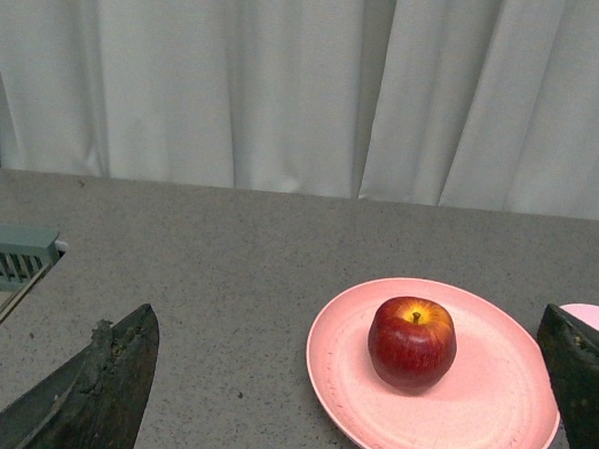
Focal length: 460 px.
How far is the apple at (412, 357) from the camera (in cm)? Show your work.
Actual span ≈ 8.1 cm
Endpoints: (412, 297), (412, 390)
Span in pixels = 390 − 297 = 93 px
Depth = focal length × actual span / span in pixels = 460 × 8.1 / 93 = 40.1 cm
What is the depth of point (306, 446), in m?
0.374
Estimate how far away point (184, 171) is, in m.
0.746
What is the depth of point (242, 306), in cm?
51.2
